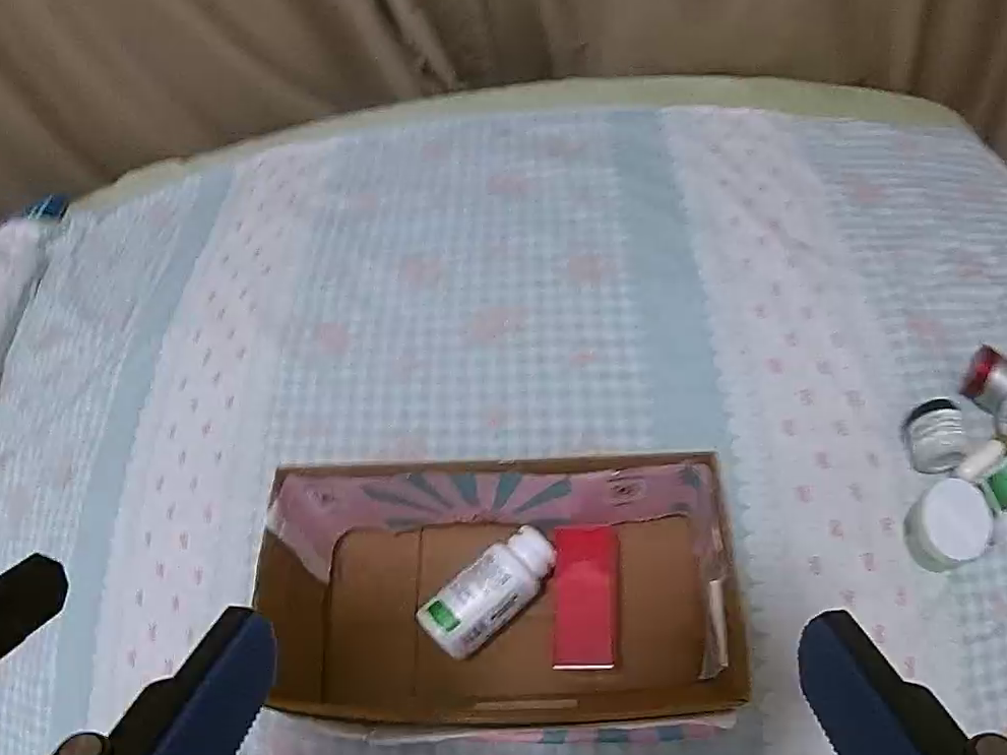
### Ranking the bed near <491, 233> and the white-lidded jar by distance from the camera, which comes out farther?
bed

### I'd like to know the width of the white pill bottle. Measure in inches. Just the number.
2.0

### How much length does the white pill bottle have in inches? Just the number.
4.2

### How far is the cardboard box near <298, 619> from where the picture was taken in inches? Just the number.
16.5

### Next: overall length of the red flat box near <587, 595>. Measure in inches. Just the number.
4.1

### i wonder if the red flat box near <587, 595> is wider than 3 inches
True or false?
false

